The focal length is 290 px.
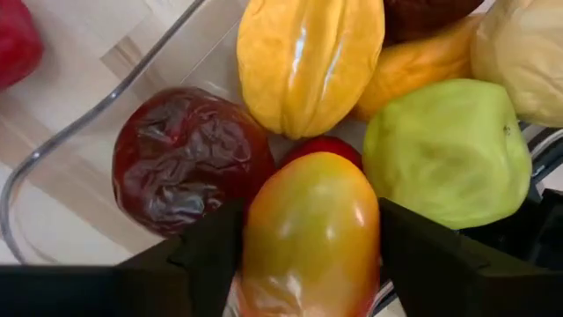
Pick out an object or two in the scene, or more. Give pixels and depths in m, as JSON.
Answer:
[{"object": "orange-green mango-shaped fruit", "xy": [310, 237], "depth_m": 0.083}]

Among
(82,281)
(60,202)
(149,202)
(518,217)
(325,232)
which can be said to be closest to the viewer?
(82,281)

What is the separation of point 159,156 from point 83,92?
0.096m

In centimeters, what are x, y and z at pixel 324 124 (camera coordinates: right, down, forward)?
(2.1, -1.8, 14.4)

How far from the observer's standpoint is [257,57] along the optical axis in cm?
13.3

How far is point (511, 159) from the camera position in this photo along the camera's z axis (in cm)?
11.3

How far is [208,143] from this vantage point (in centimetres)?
12.3

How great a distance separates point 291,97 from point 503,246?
0.496 ft

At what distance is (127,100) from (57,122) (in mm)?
44

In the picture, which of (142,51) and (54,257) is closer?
(142,51)

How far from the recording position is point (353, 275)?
0.085 m

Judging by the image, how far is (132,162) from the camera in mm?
123

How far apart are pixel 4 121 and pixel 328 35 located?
0.196 metres

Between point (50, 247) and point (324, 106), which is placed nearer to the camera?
point (324, 106)

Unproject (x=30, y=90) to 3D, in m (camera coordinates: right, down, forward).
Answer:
(-0.150, -0.042, 0.168)

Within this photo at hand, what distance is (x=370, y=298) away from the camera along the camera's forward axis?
0.090m

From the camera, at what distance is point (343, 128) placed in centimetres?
19.4

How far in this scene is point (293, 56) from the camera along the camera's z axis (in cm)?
13.1
